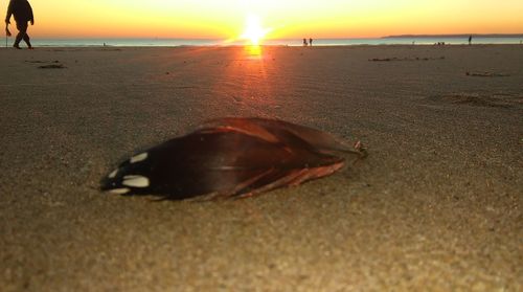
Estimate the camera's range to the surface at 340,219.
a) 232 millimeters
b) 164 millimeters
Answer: a) 232 millimeters
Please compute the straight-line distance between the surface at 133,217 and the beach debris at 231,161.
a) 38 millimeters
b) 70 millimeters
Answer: a) 38 millimeters
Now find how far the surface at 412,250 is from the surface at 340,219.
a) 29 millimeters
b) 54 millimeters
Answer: a) 29 millimeters
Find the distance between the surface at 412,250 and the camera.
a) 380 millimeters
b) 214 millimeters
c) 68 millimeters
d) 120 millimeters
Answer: b) 214 millimeters
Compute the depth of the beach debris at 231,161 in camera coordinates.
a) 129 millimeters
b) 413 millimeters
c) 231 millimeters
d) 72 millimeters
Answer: c) 231 millimeters
